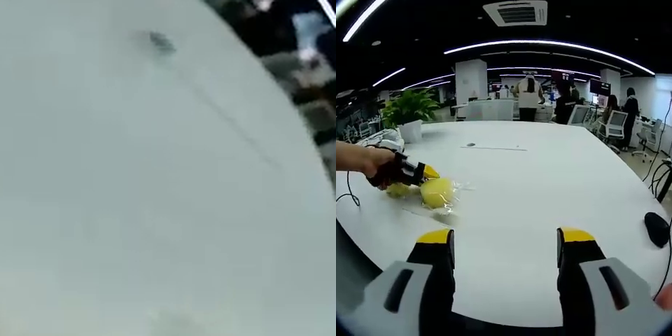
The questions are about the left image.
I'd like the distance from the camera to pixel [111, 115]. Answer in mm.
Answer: 191
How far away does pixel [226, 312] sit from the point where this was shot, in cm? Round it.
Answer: 17
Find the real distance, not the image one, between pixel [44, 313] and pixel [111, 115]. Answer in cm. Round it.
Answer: 13
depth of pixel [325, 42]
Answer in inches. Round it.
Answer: 111
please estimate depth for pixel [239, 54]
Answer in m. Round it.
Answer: 0.67
